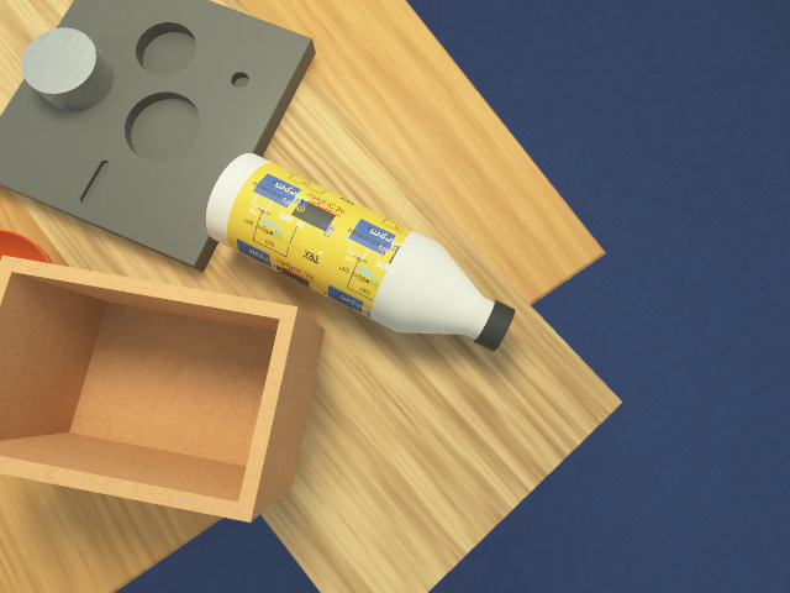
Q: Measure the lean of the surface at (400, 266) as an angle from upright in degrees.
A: roughly 89°
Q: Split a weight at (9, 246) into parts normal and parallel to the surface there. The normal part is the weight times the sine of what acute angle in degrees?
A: roughly 36°
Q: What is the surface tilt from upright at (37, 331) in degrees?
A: roughly 0°
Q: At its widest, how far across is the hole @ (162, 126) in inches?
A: roughly 2 inches
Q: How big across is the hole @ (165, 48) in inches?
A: roughly 2 inches
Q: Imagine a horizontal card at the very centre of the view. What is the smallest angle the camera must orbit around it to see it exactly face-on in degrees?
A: roughly 11°
